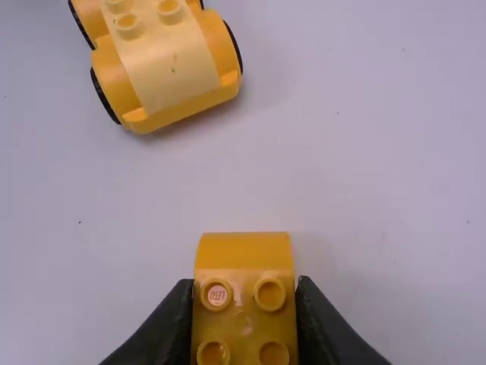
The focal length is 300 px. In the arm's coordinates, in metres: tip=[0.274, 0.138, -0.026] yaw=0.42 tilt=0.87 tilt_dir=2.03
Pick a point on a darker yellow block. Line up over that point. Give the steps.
Darker yellow block: at (243, 255)
Going straight down, the gripper lands at: (246, 295)
Offset right in the picture ≈ 0.000 m
Offset up in the picture ≈ 0.011 m
Picture right, in the arm's axes = (cos(yaw), sin(yaw)) = (cos(0.42), sin(0.42)) = (0.913, 0.408)
Picture up, in the arm's axes = (-sin(yaw), cos(yaw)) = (-0.408, 0.913)
Move = offset right × picture right + offset up × picture up = 0.000 × (0.913, 0.408) + 0.011 × (-0.408, 0.913) = (-0.004, 0.010) m
Target = tip + move = (0.274, 0.138) + (-0.004, 0.010) = (0.270, 0.148) m
Length of the move = √((-0.004)² + 0.010²) = 0.011 m
Lined up before the move (within 0.02 m)? 0.011 < 0.02, so yes
